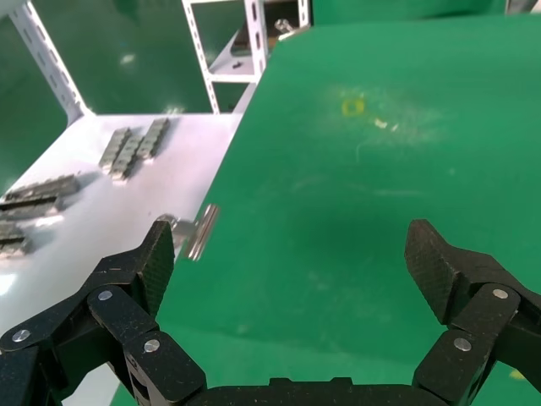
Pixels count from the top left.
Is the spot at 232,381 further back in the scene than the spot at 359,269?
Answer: No
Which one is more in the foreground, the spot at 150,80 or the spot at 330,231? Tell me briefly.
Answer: I'd say the spot at 330,231.
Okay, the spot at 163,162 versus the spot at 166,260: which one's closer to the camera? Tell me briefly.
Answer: The nearer one is the spot at 166,260.
